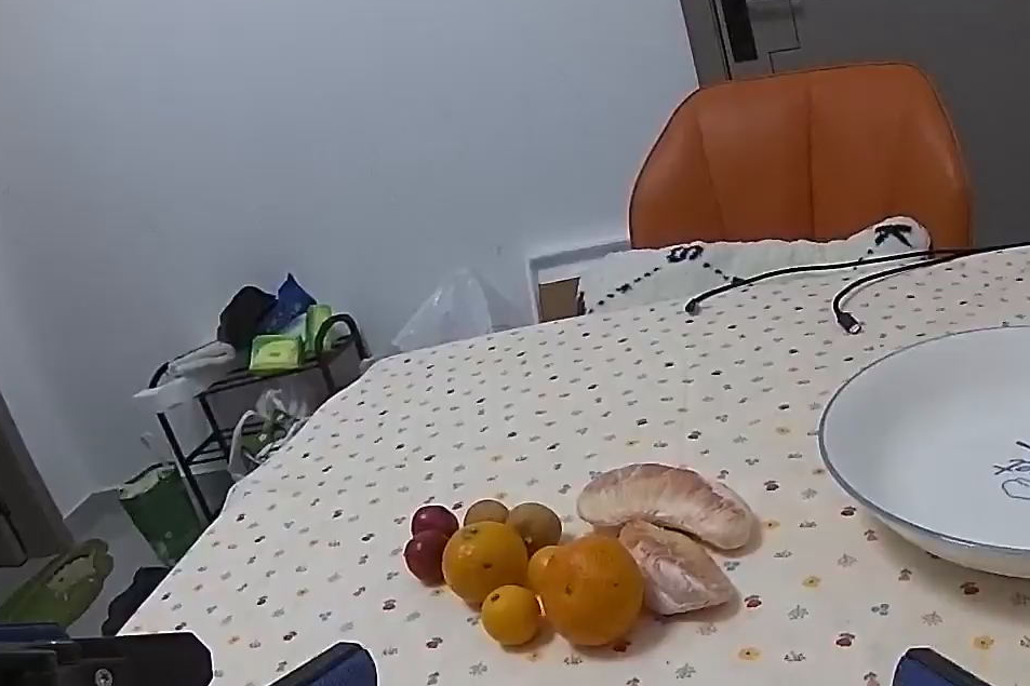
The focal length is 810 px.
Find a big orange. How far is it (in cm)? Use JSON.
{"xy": [592, 586], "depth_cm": 30.3}
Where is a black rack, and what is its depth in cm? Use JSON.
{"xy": [250, 381], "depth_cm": 192.1}
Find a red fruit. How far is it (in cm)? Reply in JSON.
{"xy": [430, 518], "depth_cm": 39.9}
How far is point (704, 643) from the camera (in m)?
0.305
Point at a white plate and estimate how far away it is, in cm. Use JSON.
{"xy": [1018, 449], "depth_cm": 35.7}
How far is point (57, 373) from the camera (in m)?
2.216
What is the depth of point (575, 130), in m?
1.737
